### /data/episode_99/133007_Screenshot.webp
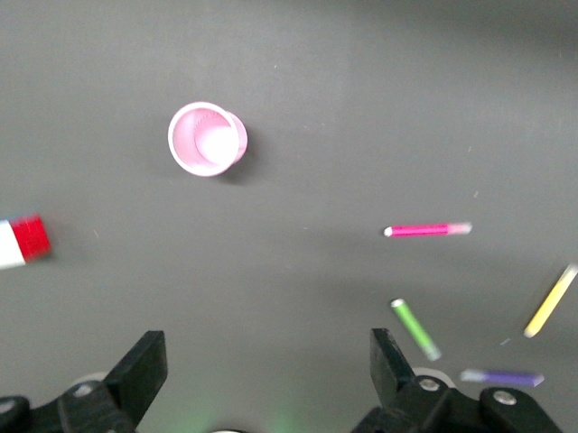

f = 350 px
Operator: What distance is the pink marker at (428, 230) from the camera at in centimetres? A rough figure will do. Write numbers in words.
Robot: Fifty-six centimetres
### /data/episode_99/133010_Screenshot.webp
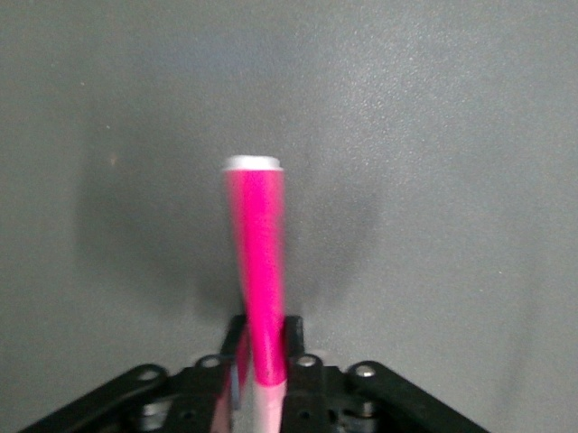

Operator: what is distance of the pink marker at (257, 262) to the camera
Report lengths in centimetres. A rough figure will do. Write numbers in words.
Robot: Fourteen centimetres
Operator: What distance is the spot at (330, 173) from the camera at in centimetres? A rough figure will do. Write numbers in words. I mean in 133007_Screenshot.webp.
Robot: Fifty-four centimetres
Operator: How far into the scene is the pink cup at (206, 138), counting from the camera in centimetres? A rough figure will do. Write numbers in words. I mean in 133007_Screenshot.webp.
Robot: Fifty-three centimetres
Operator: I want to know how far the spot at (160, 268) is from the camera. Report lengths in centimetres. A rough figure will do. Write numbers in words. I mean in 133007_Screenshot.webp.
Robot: Fifty-nine centimetres
